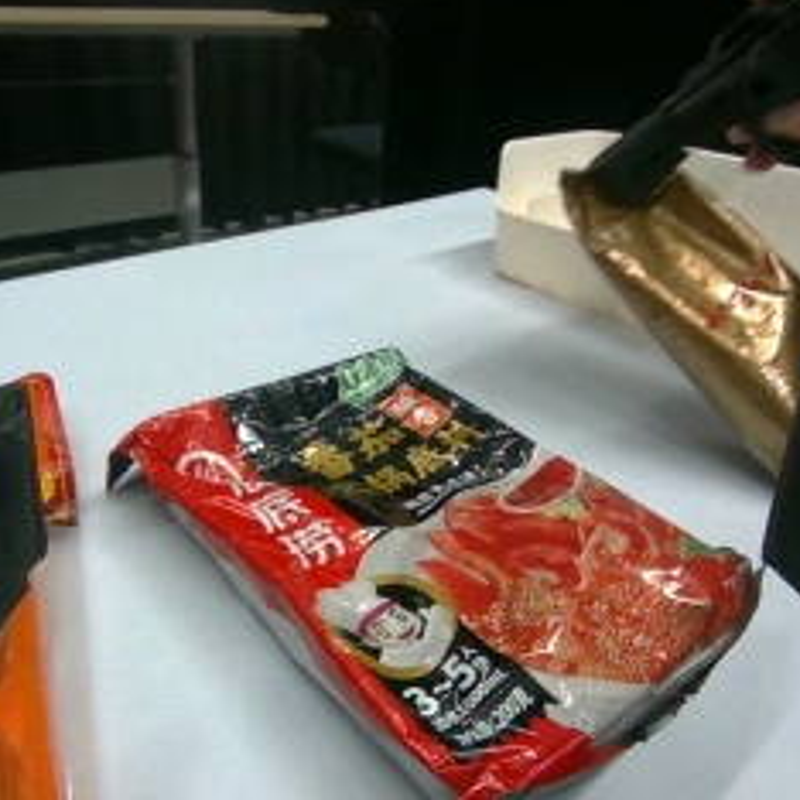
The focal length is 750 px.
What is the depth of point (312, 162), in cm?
271.2
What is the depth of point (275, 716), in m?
0.21
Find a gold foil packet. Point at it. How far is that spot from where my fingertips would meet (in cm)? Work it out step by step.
Where the fingertips would meet: at (398, 440), depth ≈ 11.4 cm
Gold foil packet: at (753, 340), depth ≈ 31.5 cm
Forward = object depth - fingertip depth = 31.5 - 11.4 = 20.1 cm
Right of the fingertips ≈ 16.9 cm
Down from the fingertips ≈ -2.9 cm
Straight-line distance = √(forward² + right² + down²) = √(20.1² + 16.9² + (-2.9)²) = 26.4 cm
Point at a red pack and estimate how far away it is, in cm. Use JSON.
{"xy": [507, 610], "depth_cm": 21.1}
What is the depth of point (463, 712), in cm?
18.3
